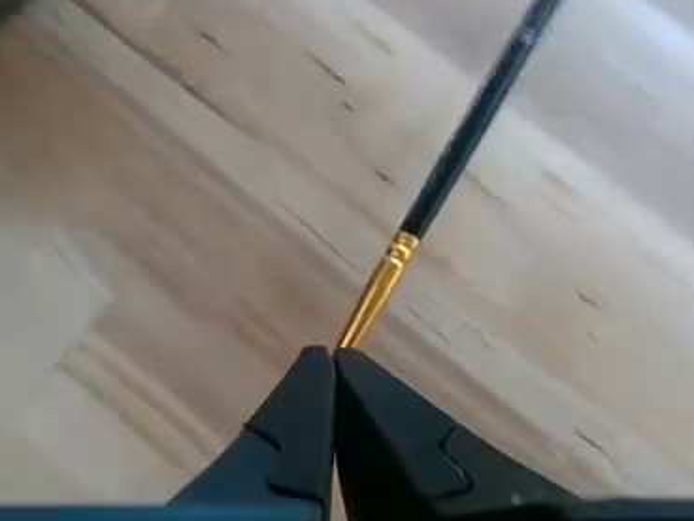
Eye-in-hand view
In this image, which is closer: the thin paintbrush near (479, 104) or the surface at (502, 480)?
The surface at (502, 480)
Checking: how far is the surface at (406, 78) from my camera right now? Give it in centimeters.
15.0 centimeters
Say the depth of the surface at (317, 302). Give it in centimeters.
14.2 centimeters
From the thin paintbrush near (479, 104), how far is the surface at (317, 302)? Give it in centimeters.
6.1 centimeters
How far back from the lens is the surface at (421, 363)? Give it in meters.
0.143 meters
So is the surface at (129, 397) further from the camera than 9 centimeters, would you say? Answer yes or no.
Yes
